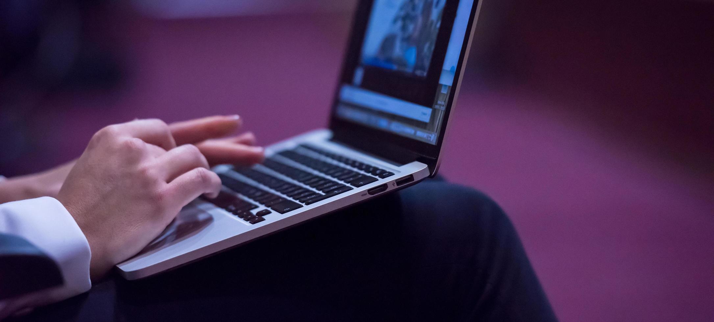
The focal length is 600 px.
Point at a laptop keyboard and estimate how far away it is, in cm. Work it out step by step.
Position in the image: (291, 189)
Edge pixels: (209, 200), (391, 172)
Span in the image = √((391 − 209)² + (200 − 172)²) = 184 px
Real span ≈ 11.8 cm
Depth = focal length × real span ÷ span in the image = 600 × 11.8 ÷ 184 = 38.5 cm
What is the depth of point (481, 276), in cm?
35.0
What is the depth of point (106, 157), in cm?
34.1
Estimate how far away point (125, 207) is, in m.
0.324
